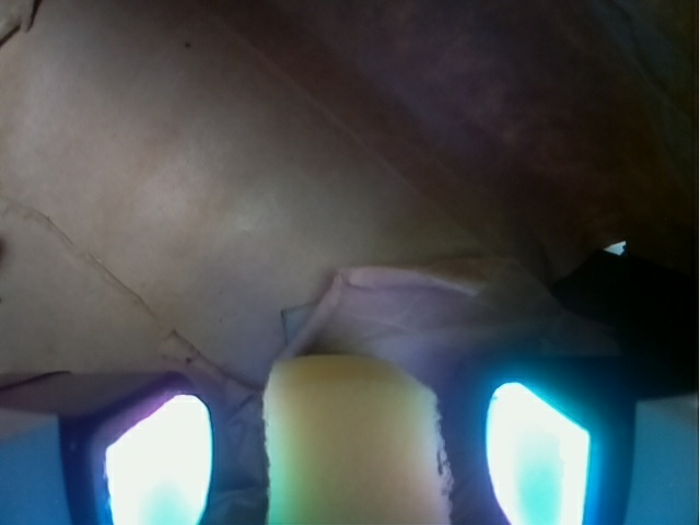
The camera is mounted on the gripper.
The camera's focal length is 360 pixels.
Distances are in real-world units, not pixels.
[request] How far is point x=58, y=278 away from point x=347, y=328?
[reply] 0.067 metres
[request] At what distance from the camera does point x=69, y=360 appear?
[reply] 0.079 metres
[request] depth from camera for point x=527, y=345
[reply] 0.087 metres
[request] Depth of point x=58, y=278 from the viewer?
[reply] 0.078 metres
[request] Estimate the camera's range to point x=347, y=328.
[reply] 0.086 metres
